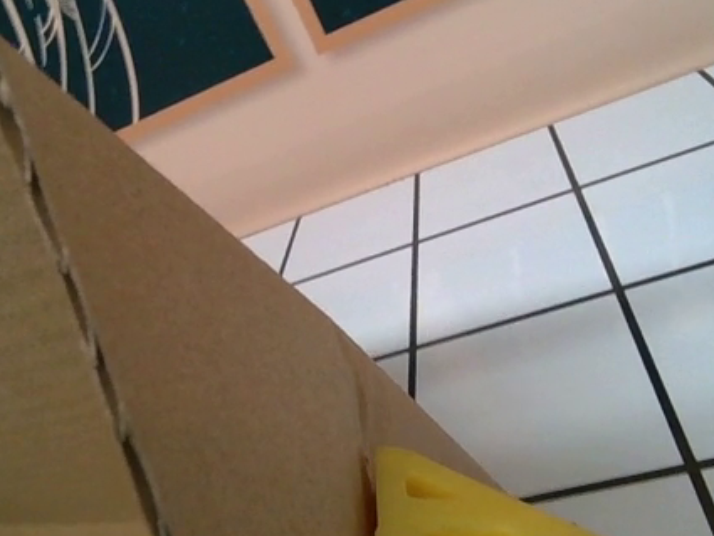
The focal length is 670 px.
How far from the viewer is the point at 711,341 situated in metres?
0.255

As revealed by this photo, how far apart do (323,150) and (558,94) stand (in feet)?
0.605

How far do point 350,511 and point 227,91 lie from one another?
481 mm

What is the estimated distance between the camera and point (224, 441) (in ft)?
0.200

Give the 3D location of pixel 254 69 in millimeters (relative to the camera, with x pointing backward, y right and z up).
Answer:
(-505, -79, 152)

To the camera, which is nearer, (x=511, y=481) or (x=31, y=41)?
(x=511, y=481)

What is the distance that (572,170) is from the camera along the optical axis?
402 mm

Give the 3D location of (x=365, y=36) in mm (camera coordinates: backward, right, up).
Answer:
(-483, 6, 170)

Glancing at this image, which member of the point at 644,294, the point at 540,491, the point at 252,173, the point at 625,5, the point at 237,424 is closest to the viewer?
the point at 237,424

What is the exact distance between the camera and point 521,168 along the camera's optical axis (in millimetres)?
431

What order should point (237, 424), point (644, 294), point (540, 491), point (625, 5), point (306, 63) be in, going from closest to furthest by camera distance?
point (237, 424)
point (540, 491)
point (644, 294)
point (625, 5)
point (306, 63)

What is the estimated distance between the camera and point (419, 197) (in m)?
0.461

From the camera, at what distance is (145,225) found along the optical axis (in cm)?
6.8

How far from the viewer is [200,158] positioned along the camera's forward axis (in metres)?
0.550

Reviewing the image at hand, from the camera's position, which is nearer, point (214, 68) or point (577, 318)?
point (577, 318)

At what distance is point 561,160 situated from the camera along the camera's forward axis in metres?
0.418

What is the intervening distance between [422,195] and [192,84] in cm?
20.6

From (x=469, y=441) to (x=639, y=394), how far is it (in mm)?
67

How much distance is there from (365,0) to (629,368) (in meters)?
0.327

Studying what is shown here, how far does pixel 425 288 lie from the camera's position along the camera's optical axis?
368 mm

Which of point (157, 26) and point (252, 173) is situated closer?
point (157, 26)

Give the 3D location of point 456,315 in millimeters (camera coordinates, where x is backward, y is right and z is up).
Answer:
(-337, 50, -24)
